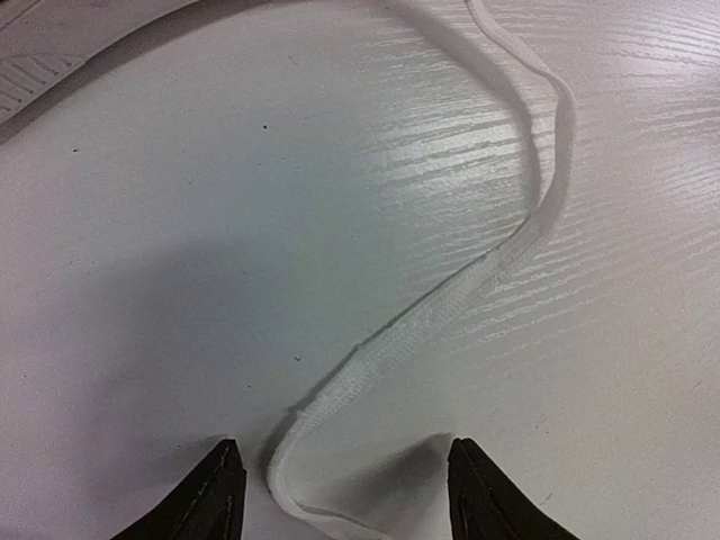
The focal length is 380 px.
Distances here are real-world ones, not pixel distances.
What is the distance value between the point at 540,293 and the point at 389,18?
0.08 meters

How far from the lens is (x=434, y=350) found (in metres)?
0.09

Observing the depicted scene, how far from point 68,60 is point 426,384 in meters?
0.13

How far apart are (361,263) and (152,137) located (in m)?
0.06

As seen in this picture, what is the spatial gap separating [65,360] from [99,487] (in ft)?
0.15

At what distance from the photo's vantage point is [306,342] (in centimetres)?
9.1

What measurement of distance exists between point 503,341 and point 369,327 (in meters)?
0.04

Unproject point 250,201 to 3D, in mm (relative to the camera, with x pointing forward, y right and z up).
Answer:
(88, -23, 15)

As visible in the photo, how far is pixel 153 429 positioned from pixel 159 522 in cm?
4.2

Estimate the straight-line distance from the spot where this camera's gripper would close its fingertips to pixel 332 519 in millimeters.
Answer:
23

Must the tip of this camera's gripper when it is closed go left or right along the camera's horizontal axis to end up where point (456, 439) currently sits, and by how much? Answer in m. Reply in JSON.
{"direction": "right", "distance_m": 0.028}

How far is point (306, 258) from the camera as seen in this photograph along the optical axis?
0.09 m

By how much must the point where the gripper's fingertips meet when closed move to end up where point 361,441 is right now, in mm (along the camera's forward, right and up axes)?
(1, 4, 6)

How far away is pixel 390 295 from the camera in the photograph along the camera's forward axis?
0.300ft

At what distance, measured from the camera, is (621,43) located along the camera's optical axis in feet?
0.29

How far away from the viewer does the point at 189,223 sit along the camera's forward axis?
87 mm

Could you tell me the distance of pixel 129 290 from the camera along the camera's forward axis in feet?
0.29

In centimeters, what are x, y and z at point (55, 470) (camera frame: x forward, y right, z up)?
(9.0, -9.9, -7.0)

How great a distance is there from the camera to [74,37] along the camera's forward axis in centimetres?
6.4

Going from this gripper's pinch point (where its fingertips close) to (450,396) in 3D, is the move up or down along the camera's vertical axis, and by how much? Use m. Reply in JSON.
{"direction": "up", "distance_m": 0.018}

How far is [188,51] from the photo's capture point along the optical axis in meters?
0.08

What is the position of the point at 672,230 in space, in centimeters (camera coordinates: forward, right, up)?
(9.5, 10.7, 1.1)
